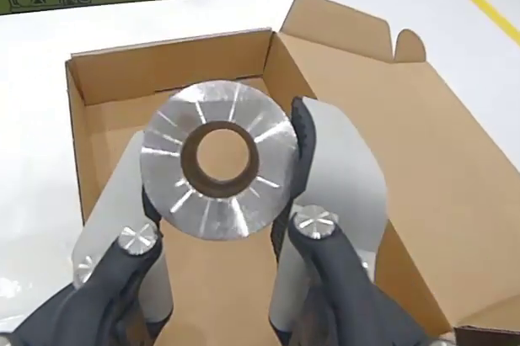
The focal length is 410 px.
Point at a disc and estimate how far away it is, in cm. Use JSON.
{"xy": [202, 205], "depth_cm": 10.1}
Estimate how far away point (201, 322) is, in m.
0.309
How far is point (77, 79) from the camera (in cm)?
39.8
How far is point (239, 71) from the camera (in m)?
0.461
